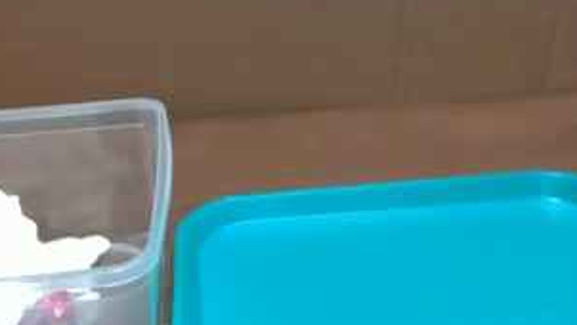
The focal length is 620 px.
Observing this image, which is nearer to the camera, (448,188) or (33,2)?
(448,188)

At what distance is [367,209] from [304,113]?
193mm

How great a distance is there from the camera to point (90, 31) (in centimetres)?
56.5

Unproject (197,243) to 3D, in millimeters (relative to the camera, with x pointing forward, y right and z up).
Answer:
(413, -62, -55)

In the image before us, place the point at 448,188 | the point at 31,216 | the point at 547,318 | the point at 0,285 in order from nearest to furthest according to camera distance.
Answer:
1. the point at 0,285
2. the point at 547,318
3. the point at 31,216
4. the point at 448,188

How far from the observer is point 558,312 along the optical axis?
36.0cm

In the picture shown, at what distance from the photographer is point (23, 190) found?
1.317 feet

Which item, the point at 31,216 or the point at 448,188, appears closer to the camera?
the point at 31,216

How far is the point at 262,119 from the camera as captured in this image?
611 mm

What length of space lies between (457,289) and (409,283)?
0.027m

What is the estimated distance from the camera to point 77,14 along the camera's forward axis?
55.6 cm

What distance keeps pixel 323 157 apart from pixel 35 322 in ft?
1.094

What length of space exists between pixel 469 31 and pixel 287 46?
0.168 metres

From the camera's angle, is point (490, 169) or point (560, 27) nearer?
point (490, 169)

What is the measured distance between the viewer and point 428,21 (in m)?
0.599

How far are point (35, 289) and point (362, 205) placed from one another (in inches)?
10.62

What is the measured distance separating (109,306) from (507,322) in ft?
0.731

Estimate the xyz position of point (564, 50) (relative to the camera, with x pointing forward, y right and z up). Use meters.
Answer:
(0.628, 0.256, 0.103)

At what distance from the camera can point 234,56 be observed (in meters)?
0.593

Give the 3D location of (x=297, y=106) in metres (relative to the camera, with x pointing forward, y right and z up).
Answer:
(0.624, 0.006, 0.055)

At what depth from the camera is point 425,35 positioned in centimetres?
60.5

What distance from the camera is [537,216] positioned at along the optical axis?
44.7cm

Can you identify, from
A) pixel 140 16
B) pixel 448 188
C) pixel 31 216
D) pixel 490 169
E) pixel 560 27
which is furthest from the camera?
pixel 560 27
